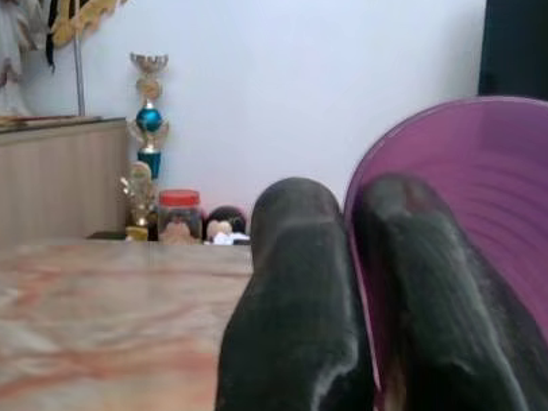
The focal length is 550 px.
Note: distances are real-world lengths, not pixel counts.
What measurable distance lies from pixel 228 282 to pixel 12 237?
1.528 feet

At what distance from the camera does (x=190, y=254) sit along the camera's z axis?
0.818 m

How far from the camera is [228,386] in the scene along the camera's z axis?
0.218 feet

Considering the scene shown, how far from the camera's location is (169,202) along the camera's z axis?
1238mm

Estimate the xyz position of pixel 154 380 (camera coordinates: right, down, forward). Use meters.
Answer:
(-0.097, 0.142, 0.437)

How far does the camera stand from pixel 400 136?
4.23 inches

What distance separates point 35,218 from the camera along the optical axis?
1003 mm

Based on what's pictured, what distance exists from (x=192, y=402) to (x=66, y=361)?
0.442 ft

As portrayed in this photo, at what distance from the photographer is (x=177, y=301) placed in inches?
23.94

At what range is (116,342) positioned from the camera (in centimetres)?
50.3

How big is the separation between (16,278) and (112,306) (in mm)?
192

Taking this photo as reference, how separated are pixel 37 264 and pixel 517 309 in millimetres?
777

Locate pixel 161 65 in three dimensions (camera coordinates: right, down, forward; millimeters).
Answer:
(-276, -342, 1335)

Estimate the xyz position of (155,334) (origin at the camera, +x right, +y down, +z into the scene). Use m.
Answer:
(-0.114, 0.125, 0.519)

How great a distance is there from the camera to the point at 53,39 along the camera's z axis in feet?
4.485

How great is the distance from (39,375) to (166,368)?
0.104 metres

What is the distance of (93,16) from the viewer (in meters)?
1.336
